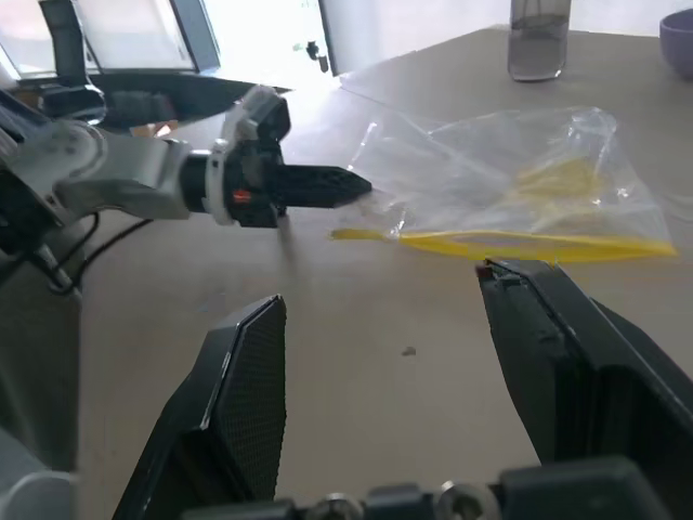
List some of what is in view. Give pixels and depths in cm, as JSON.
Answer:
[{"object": "bag", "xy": [521, 195], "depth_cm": 37.1}]

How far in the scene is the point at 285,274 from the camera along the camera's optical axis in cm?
33.9

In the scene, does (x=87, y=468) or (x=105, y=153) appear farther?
(x=105, y=153)

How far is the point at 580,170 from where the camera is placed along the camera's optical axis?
385mm

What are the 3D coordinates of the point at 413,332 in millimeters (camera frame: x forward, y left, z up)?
(265, -43, -45)

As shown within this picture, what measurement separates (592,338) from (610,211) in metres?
0.321

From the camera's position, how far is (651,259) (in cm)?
28.2

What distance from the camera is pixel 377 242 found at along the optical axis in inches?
13.99

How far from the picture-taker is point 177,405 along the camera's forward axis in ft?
0.215

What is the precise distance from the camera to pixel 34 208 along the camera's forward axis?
305 millimetres

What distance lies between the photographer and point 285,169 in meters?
0.341

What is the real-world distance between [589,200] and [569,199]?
15mm

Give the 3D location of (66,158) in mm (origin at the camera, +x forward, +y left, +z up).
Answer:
(307, 201, 73)

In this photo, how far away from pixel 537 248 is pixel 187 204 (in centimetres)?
26.7

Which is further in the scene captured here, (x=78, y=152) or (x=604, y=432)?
(x=78, y=152)

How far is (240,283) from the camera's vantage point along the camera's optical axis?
33.8cm

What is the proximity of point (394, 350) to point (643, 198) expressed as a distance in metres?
0.246

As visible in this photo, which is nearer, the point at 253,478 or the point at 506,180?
the point at 253,478
